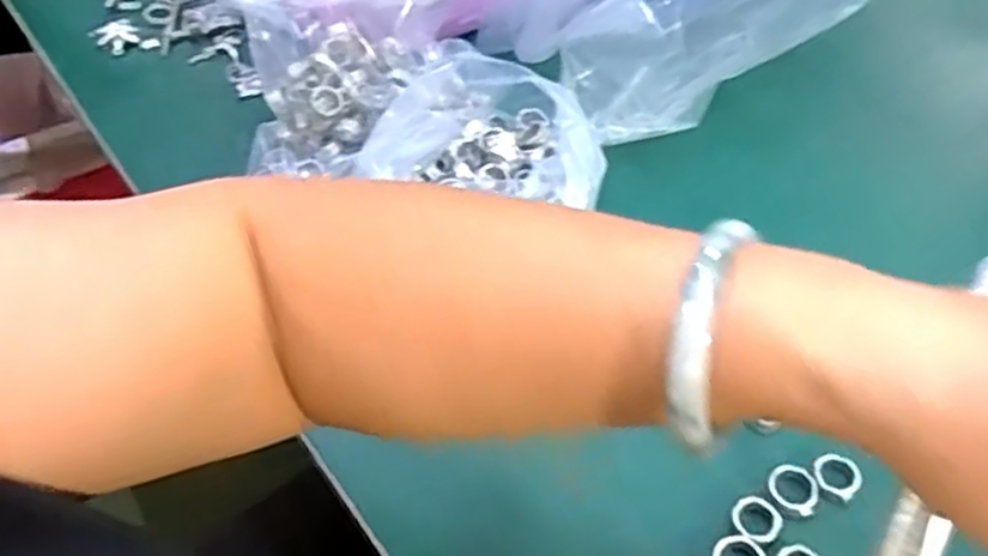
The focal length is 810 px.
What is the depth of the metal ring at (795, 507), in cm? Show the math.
Endpoints: (798, 466), (798, 516)
True size ≈ 2.3 cm
Apparent size = 516 - 466 = 50 px
Depth = focal length * true size / apparent size = 810 * 2.3 / 50 = 37.3 cm
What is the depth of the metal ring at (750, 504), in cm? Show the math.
Endpoints: (732, 506), (780, 530)
True size ≈ 2.4 cm
Apparent size = sqrt((780 - 732)^2 + (530 - 506)^2) = 54 px
Depth = focal length * true size / apparent size = 810 * 2.4 / 54 = 36.0 cm
